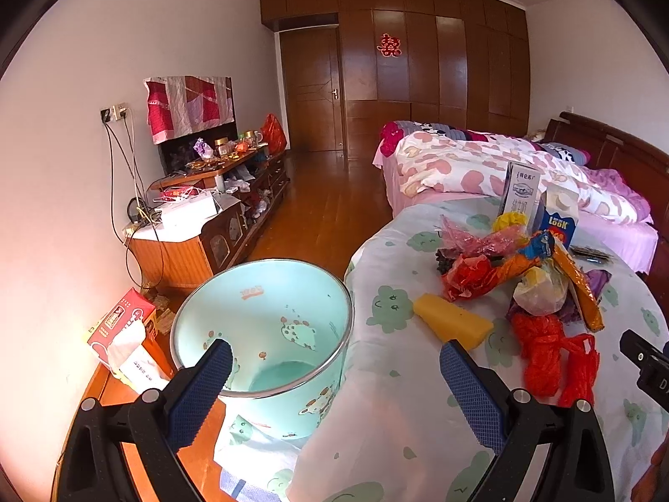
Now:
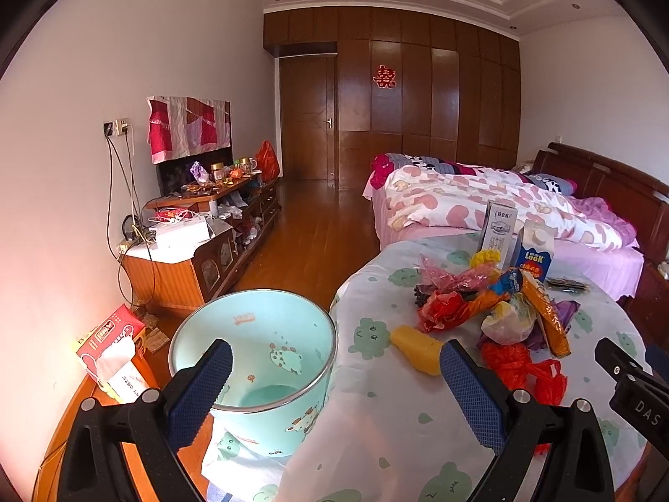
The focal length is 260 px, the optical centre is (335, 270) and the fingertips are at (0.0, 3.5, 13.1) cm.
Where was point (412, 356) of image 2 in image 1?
[438, 329]
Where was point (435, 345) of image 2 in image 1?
[463, 316]
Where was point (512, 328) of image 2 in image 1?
[546, 296]
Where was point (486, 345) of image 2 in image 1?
[517, 316]
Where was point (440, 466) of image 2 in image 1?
[471, 456]
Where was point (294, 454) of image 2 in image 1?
[310, 438]
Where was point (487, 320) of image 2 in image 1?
[519, 288]
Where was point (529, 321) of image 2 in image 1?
[562, 290]
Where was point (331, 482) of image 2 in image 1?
[350, 474]
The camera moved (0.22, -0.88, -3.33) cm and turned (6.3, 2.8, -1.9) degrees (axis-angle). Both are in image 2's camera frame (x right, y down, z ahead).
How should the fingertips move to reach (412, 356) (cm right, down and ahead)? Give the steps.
Match in image 1: (438, 329)
Lens distortion: too large to triangulate
Depth by eye ≈ 25.4 cm
Right of the camera ≈ 8.1 cm
Down from the camera ≈ 9.1 cm
Offset = (right, down, depth) - fingertips = (8.1, 9.1, 25.4) - (0.0, 3.5, 13.1) = (8.1, 5.6, 12.3) cm
Would closing now pinch that exact spot? no
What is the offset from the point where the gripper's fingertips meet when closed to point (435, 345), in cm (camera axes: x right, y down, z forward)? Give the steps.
Match in image 1: (463, 316)
Lens distortion: too large to triangulate
Depth by eye ≈ 24.3 cm
Right of the camera ≈ 10.2 cm
Down from the camera ≈ 7.7 cm
Offset = (right, down, depth) - fingertips = (10.2, 7.7, 24.3) - (0.0, 3.5, 13.1) = (10.2, 4.2, 11.2) cm
Would closing now pinch that exact spot? no
